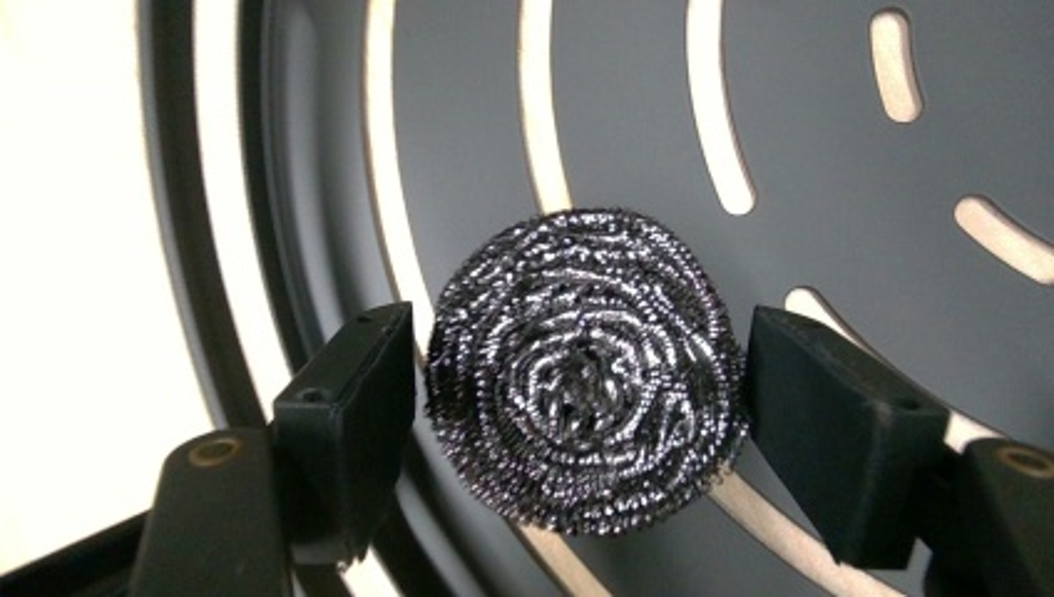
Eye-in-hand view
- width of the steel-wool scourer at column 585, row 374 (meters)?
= 0.047
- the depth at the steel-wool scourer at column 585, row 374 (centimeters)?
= 7.8
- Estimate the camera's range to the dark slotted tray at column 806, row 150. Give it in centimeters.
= 12.0
